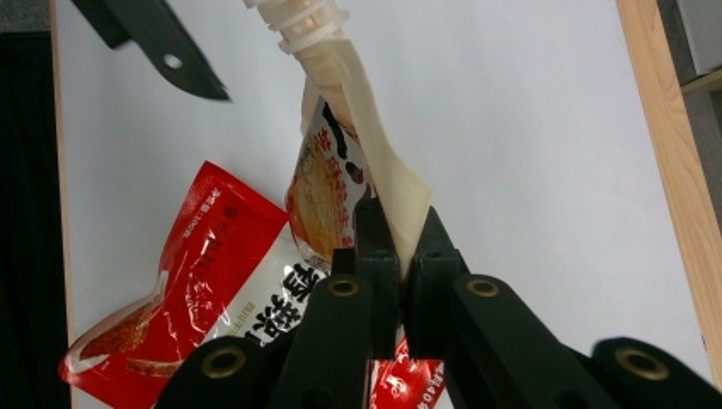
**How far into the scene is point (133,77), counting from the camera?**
about 258 mm

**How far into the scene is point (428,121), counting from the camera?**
about 307 mm

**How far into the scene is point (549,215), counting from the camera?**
about 320 mm

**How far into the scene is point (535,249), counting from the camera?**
about 311 mm

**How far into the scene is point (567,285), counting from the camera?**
about 313 mm

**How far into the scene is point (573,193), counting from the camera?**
about 330 mm

